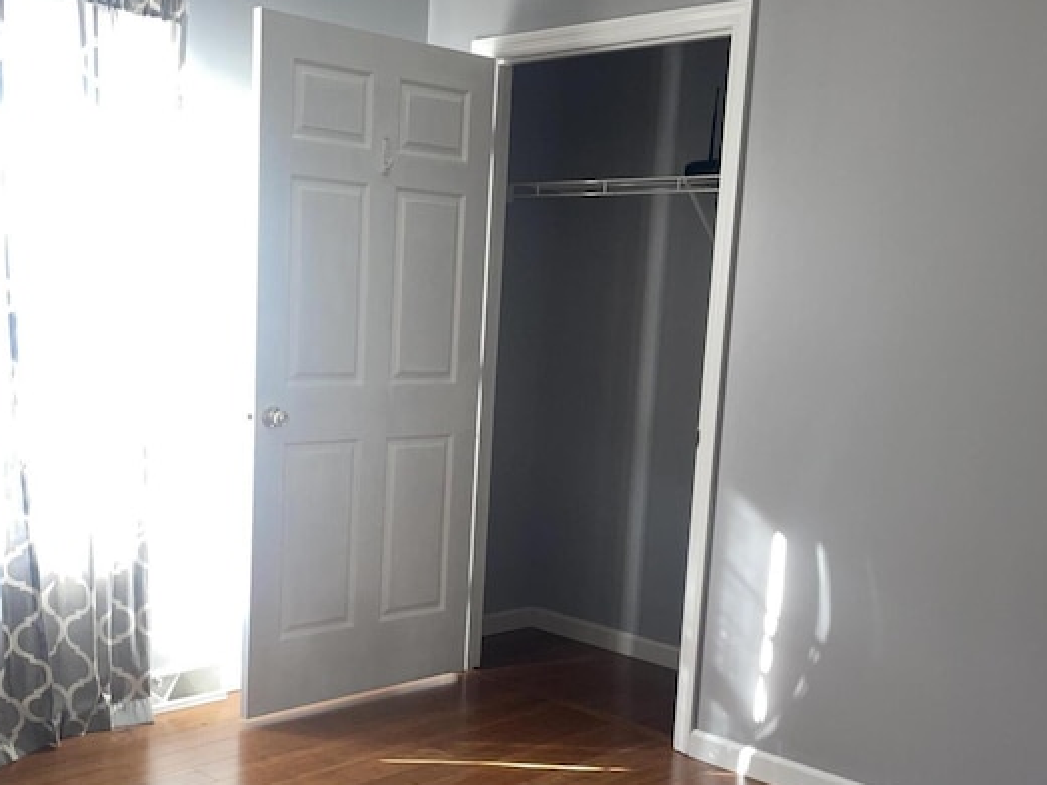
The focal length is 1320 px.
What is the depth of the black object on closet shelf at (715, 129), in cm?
450.8
